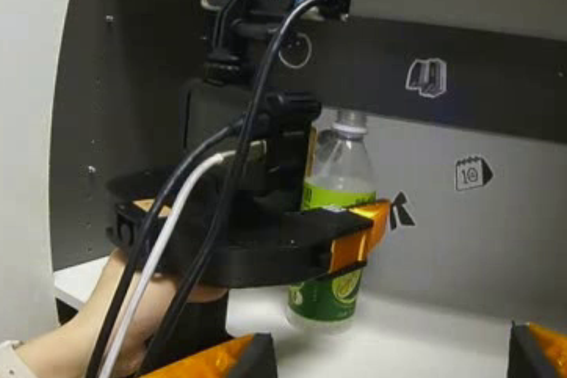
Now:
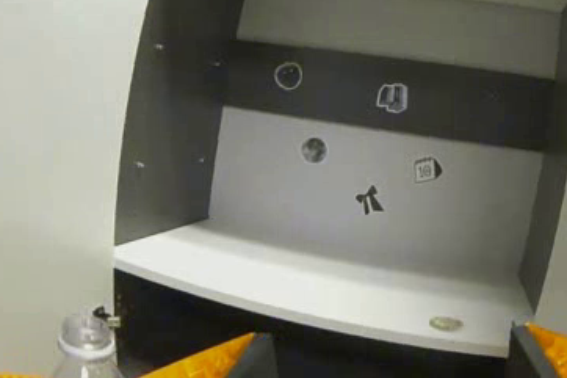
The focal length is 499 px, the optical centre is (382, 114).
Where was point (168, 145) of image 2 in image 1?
[137, 143]
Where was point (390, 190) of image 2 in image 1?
[424, 199]
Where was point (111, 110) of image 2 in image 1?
[38, 103]
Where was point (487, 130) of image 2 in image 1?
[554, 123]
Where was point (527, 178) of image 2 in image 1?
out of view
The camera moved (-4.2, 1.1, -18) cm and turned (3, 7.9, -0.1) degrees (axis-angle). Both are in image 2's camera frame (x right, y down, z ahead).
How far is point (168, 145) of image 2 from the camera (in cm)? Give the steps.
In image 1: (137, 143)
Lens distortion: too large to triangulate
Depth by eye ≈ 61.9 cm
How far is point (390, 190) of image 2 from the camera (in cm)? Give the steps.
In image 1: (424, 199)
Lens distortion: too large to triangulate
Depth by eye ≈ 71.4 cm
